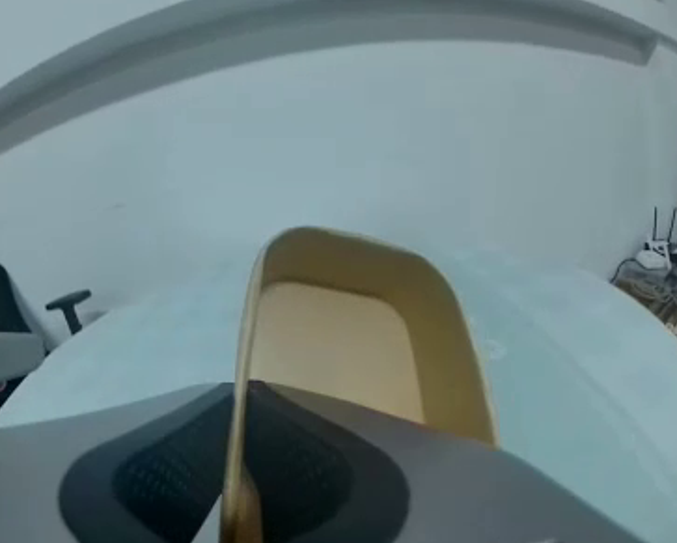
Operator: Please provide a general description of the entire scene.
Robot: A yellowish, open container with rounded corners is tilted in front of the camera, above a pale, rounded surface. The dark and grey parts of a gripper occupy the bottom of the view, and a plain, pale wall stands behind. Part of a chair is visible at the left edge, and a white device with dark antennas is visible at the right edge.
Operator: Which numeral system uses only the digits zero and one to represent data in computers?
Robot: The binary system
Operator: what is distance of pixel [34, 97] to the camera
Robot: About 48.4cm.
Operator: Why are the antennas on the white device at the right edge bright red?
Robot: The antennas on that device are dark, not bright red.
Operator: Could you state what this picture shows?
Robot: The picture shows a yellowish, open container tilted close to a gripper, with a pale surface and a plain wall behind it.
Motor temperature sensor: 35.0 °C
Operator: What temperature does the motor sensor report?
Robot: The motor sensor reports 35.0 °C.
